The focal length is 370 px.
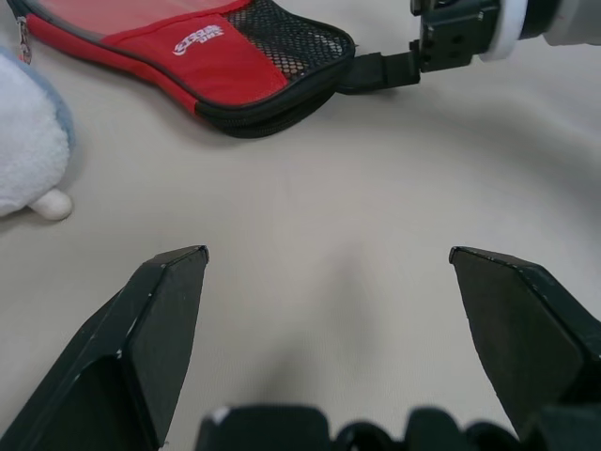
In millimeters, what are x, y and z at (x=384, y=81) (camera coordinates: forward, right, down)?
(249, 56, -98)

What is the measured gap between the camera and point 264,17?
0.269 m

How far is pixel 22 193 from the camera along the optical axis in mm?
157

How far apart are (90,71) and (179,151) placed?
94 mm

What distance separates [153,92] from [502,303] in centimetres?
23.2

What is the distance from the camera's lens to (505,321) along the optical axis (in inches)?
3.03

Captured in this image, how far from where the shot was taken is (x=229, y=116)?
8.08 inches

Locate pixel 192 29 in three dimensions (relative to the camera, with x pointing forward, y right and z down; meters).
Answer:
(0.244, -0.072, -0.131)

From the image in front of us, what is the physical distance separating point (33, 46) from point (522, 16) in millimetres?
298

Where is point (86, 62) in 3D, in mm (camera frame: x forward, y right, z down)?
(241, -141, -109)

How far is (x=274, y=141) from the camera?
225 millimetres

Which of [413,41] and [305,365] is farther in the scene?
[413,41]

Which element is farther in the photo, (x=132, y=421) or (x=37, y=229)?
(x=37, y=229)

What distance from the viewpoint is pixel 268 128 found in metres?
0.224

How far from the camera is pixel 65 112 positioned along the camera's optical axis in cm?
17.3

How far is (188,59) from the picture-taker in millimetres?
226

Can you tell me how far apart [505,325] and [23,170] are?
18.3 centimetres

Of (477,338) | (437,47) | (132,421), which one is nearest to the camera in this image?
(132,421)

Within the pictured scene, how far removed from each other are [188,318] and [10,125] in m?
0.126

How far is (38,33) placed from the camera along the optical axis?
24.0cm

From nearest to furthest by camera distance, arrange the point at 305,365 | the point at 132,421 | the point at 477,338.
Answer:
the point at 132,421
the point at 477,338
the point at 305,365
